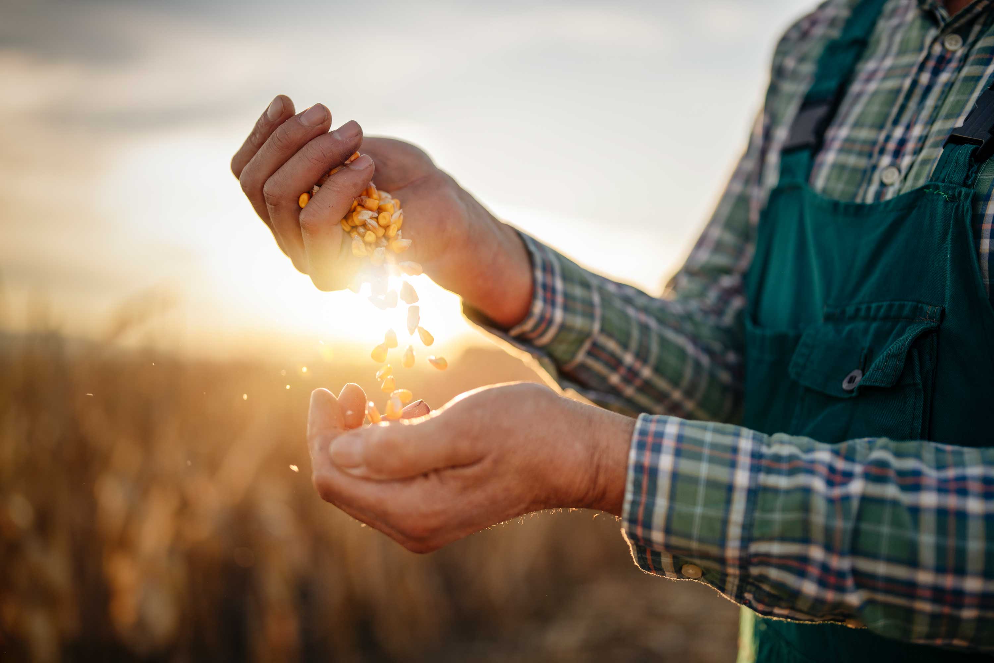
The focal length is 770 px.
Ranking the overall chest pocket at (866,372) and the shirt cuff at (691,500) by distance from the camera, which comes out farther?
The overall chest pocket.
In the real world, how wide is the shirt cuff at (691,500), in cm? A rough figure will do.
7 cm.
